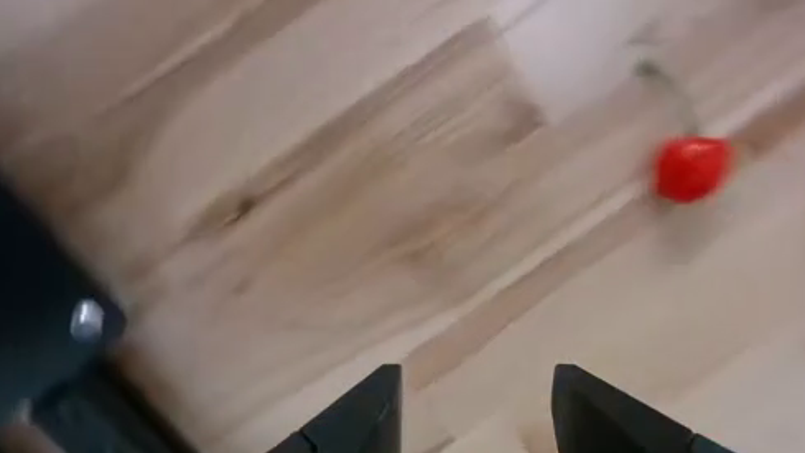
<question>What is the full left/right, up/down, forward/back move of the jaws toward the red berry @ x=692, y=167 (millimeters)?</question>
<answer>right by 82 mm, then up by 35 mm, then forward by 101 mm</answer>
